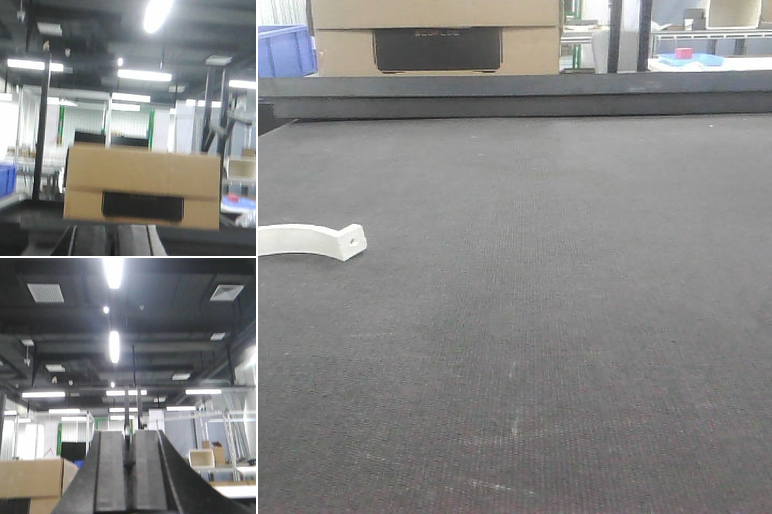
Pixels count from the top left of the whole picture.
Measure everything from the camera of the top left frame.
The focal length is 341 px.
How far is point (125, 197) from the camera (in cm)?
99.8
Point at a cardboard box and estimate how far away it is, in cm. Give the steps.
Position in the image: (140, 189)
Endpoints: (66, 180), (220, 192)
Size in pixels = √((220 - 66)² + (192 - 180)²) = 154 px
Real size ≈ 45.1 cm
Depth = focal length × real size / size in pixels = 341 × 45.1 / 154 = 99.9 cm
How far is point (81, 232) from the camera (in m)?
0.10
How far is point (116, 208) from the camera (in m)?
0.99
